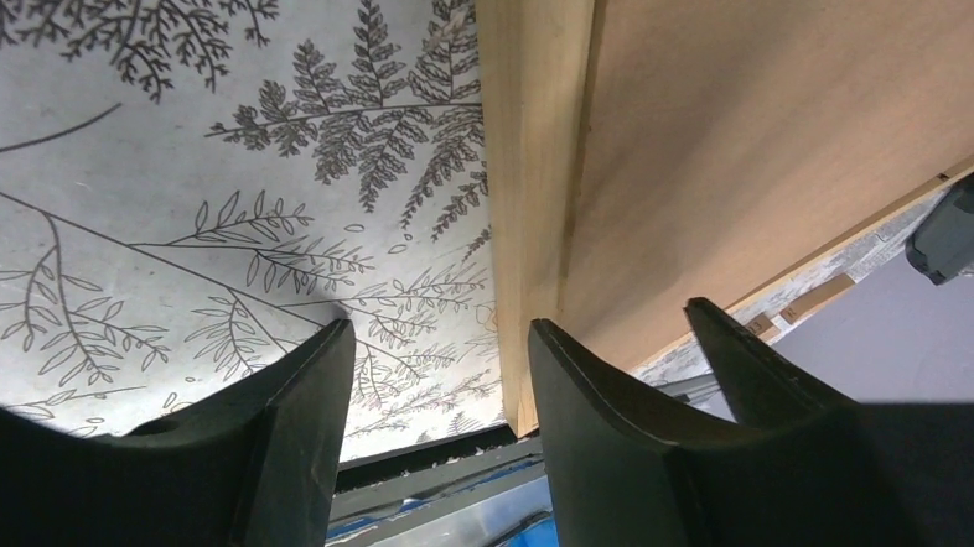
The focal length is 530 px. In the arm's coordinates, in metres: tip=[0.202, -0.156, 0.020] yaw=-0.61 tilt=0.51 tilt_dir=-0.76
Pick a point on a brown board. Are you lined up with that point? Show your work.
Brown board: pixel (782, 71)
Where the gripper would land: (423, 291)
Error right in the picture ~ 0.099 m
Error up in the picture ~ 0.050 m
Picture right, in the arm's axes = (cos(yaw), sin(yaw)) = (cos(-0.61), sin(-0.61)) = (0.820, -0.573)
Picture up, in the arm's axes = (-sin(yaw), cos(yaw)) = (0.573, 0.820)
Move = error right * picture right + error up * picture up = 0.099 * (0.820, -0.573) + 0.050 * (0.573, 0.820) = (0.110, -0.016) m
Goal = tip + move = (0.202, -0.156) + (0.110, -0.016) = (0.312, -0.172) m
Distance to move = sqrt(0.110**2 + (-0.016)**2) = 0.111 m
Lined up (within 0.02 m)? 0.111 >= 0.02, so no
